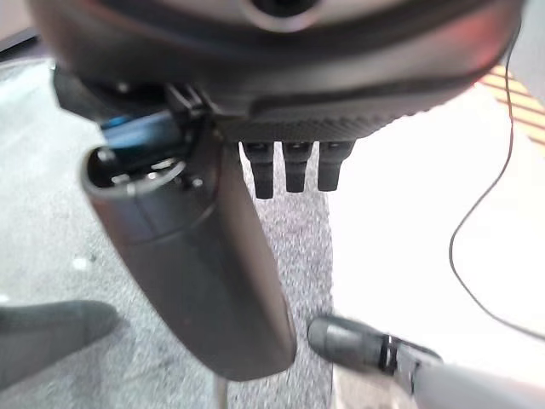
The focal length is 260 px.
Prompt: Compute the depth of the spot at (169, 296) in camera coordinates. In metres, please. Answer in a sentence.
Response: The range from the camera to the spot at (169, 296) is 0.061 meters.

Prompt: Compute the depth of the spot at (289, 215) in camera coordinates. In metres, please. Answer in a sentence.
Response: The range from the camera to the spot at (289, 215) is 0.521 meters.

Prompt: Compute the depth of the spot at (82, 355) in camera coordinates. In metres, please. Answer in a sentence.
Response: The range from the camera to the spot at (82, 355) is 0.431 meters.

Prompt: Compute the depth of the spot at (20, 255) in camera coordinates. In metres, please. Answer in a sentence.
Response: The range from the camera to the spot at (20, 255) is 0.529 meters.

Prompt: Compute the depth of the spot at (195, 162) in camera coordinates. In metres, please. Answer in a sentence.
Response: The range from the camera to the spot at (195, 162) is 0.050 meters.

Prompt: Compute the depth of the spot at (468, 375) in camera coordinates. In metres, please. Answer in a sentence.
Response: The range from the camera to the spot at (468, 375) is 0.230 meters.

